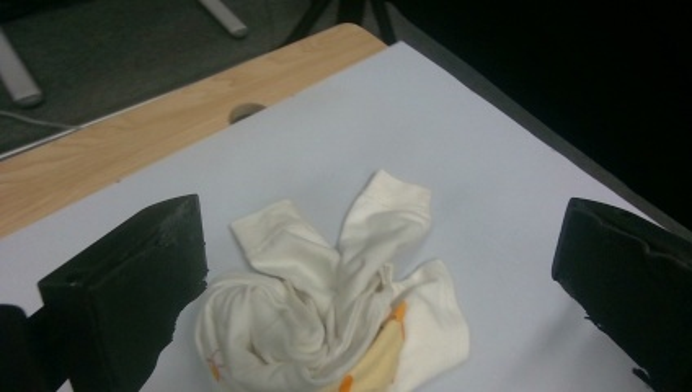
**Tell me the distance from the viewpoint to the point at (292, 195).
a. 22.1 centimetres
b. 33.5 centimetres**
b.

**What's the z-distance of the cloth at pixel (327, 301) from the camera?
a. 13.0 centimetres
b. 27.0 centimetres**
b.

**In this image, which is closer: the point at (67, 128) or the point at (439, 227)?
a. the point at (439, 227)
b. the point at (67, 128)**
a.

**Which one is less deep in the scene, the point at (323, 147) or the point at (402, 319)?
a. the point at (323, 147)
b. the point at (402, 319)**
b.

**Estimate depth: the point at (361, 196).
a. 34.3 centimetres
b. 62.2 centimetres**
a.

